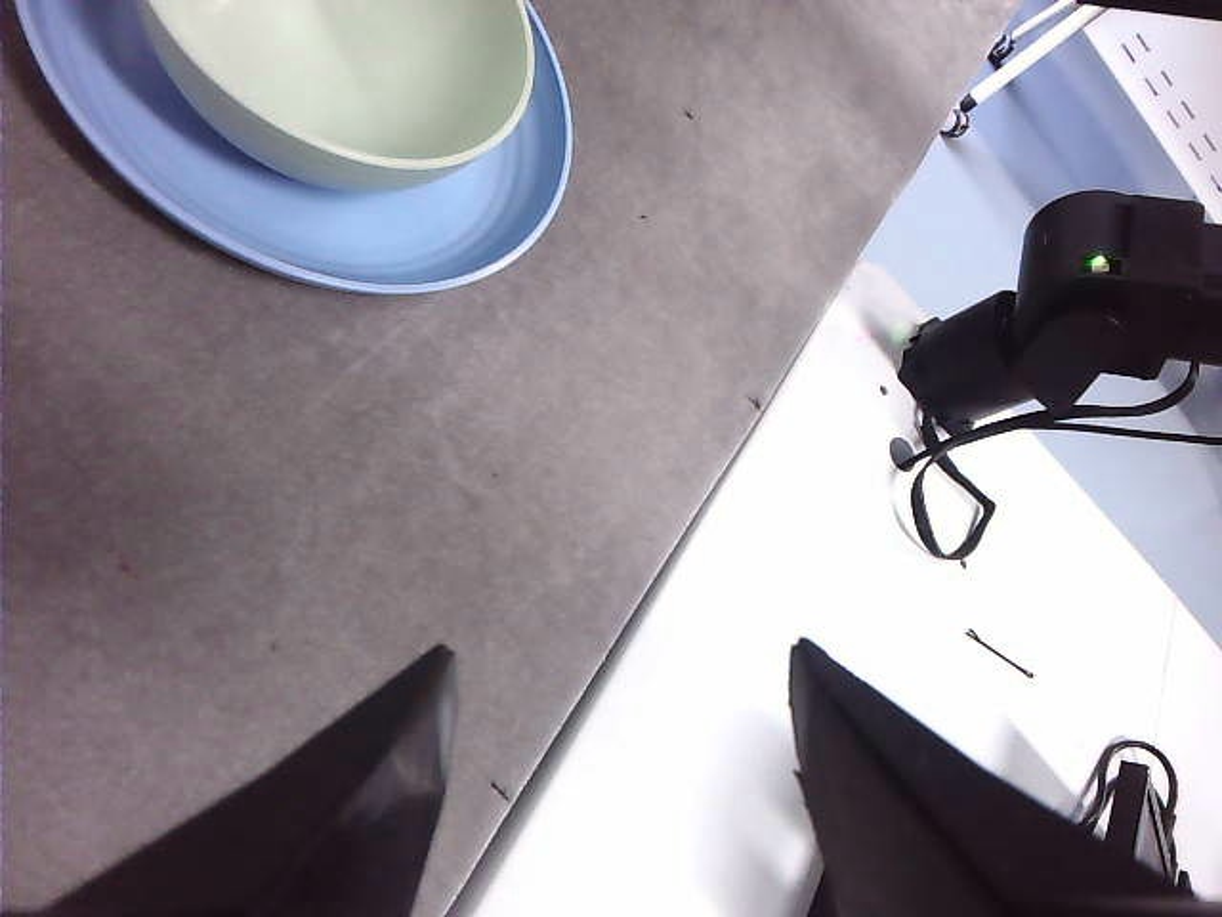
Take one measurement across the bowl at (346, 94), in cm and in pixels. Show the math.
Real size ≈ 12.0 cm
Opposite edges: (184, 94), (529, 94)
Size in pixels = 529 - 184 = 345 px
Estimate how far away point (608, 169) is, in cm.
41.9
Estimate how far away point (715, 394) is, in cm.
41.6
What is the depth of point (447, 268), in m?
0.340
